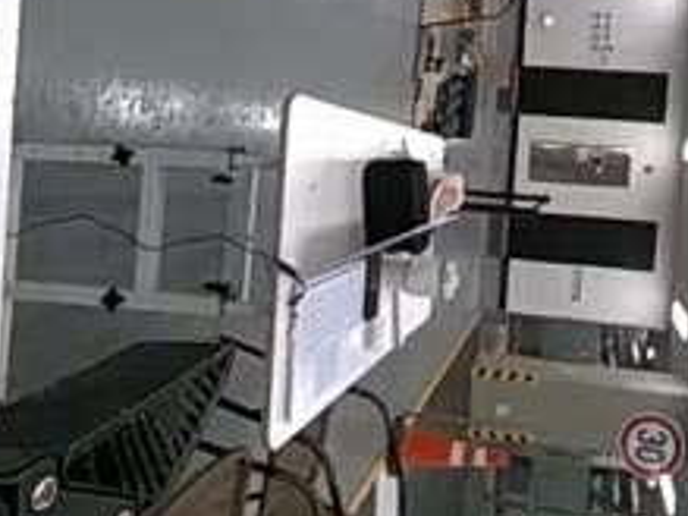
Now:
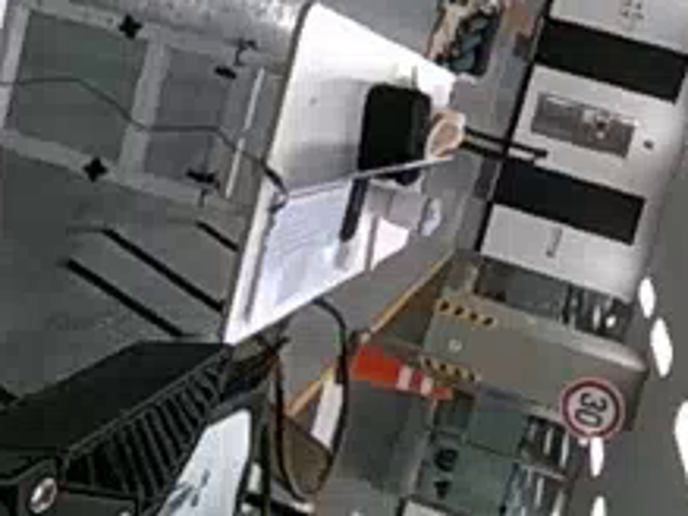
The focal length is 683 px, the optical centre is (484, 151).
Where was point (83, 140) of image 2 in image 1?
[96, 275]
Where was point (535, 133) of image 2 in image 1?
[534, 181]
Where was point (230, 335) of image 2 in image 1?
[274, 437]
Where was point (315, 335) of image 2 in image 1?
[360, 427]
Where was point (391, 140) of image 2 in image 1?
[394, 211]
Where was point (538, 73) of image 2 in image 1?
[524, 122]
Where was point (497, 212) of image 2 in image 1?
[514, 266]
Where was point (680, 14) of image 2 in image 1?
[648, 36]
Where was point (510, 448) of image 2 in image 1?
[580, 505]
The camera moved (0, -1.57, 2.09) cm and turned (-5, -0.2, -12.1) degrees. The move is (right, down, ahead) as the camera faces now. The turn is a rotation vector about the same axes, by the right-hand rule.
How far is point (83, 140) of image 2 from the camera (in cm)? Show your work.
Same point in image 1: (96, 275)
Lens distortion: small
Corrected for the turn = (96, 275) rotated by (5, 0.2, 12.1) degrees = (91, 132)
Shift in x = 91 - 83 = 8 px, too small to triangulate
Estimated depth: about 168.6 cm
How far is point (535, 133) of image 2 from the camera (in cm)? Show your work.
Same point in image 1: (534, 181)
Lens distortion: small
Corrected for the turn = (534, 181) rotated by (5, 0.2, 12.1) degrees = (535, 132)
Shift in y = 132 - 133 = -1 px, too small to triangulate
Estimated depth: about 997.7 cm
